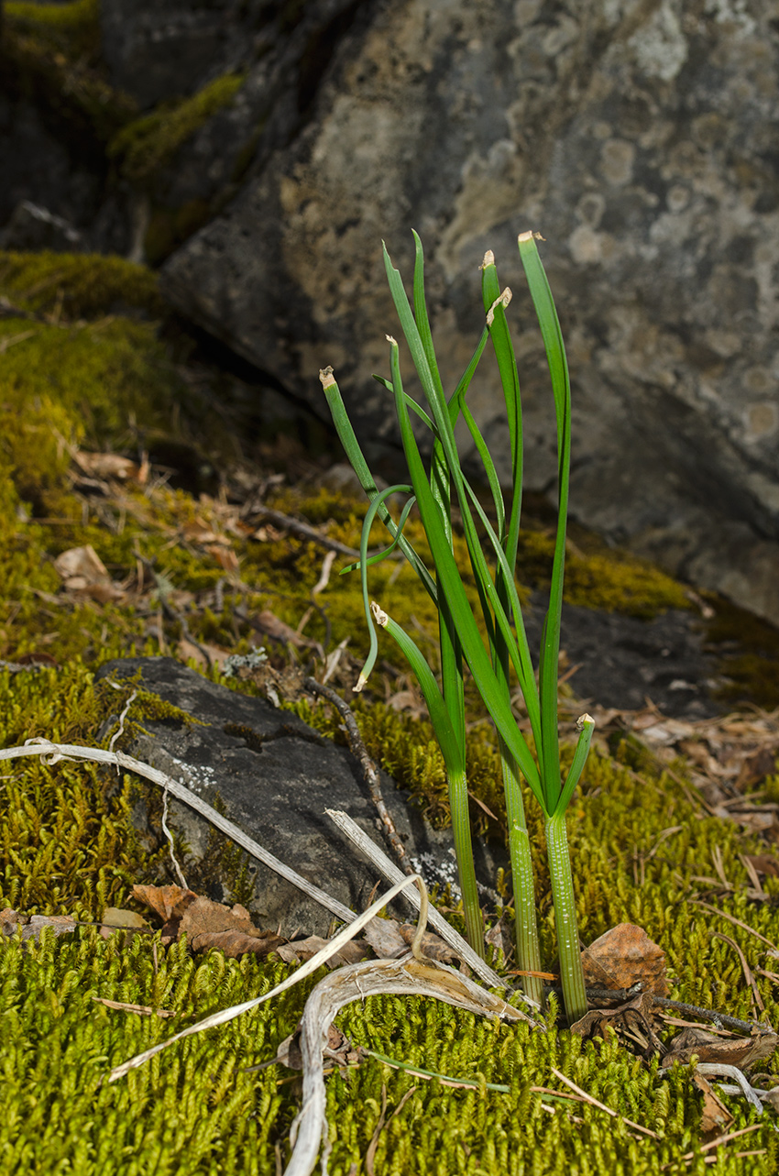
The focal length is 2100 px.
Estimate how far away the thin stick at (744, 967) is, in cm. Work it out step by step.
Endpoints: (710, 929), (763, 1011)
Physical size ~ 3.6 cm
Apparent size = sqrt((763 - 710)**2 + (1011 - 929)**2) = 98 px
Depth = focal length * physical size / apparent size = 2100 * 3.6 / 98 = 77.1 cm
